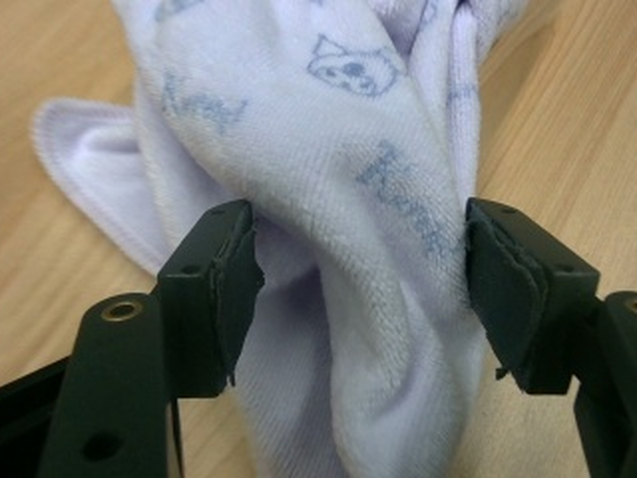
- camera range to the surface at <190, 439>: 11.5 centimetres
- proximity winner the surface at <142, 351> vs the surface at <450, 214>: the surface at <142, 351>
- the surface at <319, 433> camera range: 9.9 centimetres
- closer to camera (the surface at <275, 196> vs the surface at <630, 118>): the surface at <275, 196>
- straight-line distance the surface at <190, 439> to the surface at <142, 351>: 6.4 centimetres
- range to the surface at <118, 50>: 18.1 centimetres
